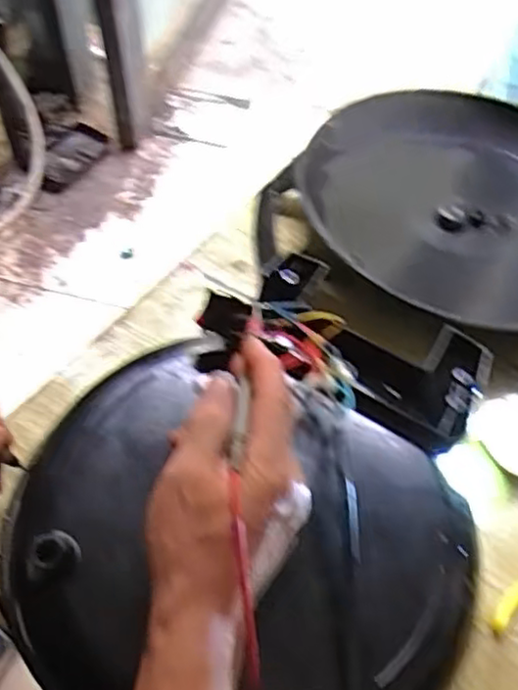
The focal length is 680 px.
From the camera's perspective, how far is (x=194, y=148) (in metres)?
1.473

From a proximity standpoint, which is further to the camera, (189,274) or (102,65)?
(102,65)

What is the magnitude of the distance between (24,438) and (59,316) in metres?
0.725

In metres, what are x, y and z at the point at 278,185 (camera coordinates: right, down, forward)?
(0.017, -0.154, 0.690)

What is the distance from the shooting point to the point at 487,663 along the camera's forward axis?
427 mm

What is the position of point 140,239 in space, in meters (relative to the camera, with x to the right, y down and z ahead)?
(-0.227, -0.198, 1.306)

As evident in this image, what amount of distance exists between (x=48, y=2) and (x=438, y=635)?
1.505m

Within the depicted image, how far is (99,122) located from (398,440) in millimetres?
1344

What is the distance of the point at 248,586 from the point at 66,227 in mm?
1131

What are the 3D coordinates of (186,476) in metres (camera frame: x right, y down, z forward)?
(-0.036, 0.065, 0.326)

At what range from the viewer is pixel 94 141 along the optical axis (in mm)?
1483

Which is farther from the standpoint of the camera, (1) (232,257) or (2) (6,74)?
(2) (6,74)

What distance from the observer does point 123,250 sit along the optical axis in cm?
129.2

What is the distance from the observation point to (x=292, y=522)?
353 mm

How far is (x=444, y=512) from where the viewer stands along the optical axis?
431 millimetres

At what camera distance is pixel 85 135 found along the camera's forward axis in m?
1.486

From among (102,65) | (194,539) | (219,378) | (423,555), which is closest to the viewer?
(194,539)

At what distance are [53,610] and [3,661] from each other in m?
0.524

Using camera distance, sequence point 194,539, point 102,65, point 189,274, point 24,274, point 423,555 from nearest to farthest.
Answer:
point 194,539 → point 423,555 → point 189,274 → point 24,274 → point 102,65

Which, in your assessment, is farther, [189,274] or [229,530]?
[189,274]

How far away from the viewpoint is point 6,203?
53.66 inches

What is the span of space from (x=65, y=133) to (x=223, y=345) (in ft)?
3.902

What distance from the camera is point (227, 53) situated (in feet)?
5.825
